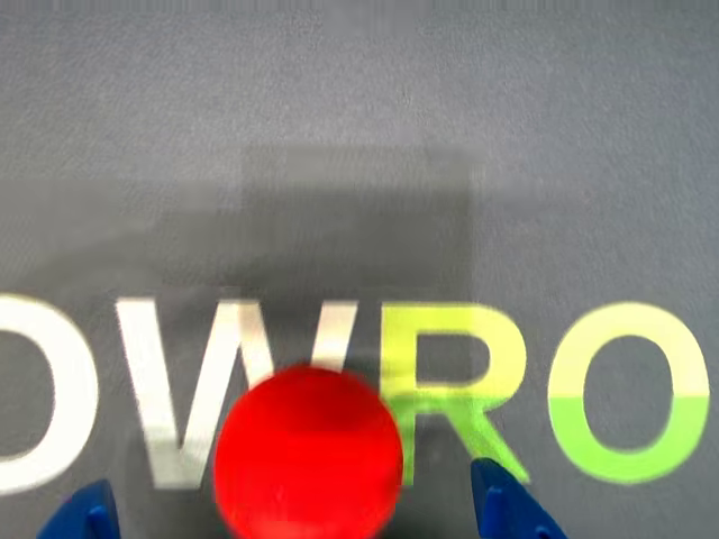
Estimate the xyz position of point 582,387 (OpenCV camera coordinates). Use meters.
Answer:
(0.055, 0.027, 0.095)

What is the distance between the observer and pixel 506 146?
0.094 metres

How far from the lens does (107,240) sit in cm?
8.9

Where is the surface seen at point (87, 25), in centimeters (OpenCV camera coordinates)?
(-6.3, -5.8, 8.9)

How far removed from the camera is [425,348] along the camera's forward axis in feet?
0.304

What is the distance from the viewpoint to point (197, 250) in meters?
0.090

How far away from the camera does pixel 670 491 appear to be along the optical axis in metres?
0.096

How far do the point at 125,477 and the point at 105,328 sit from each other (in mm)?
34

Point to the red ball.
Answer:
(309, 451)

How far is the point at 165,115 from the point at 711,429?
154mm

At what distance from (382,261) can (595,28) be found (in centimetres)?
7.9

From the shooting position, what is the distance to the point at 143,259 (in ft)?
0.292

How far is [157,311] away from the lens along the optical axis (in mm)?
89

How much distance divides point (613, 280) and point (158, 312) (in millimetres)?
108

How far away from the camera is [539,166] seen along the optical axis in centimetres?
9.5
